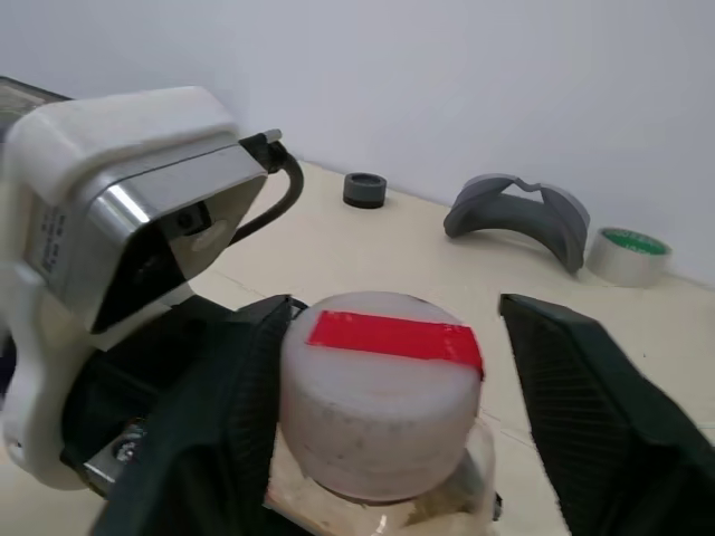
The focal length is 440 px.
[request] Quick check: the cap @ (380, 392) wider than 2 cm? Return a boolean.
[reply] true
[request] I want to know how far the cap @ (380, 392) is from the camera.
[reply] around 7.8 cm
